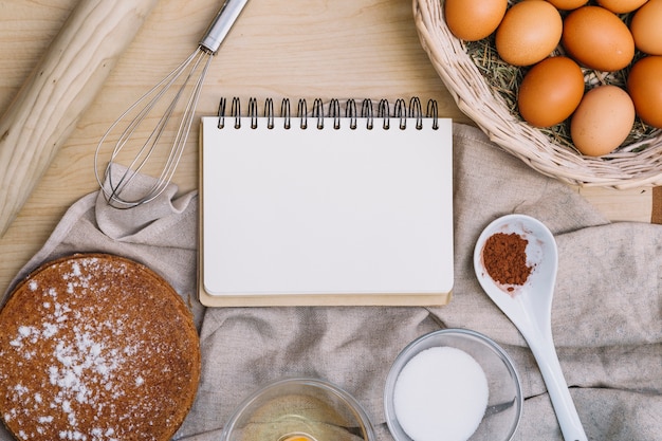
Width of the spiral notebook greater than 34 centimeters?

no

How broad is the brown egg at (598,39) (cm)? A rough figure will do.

about 4 centimeters

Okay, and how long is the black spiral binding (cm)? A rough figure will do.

about 17 centimeters

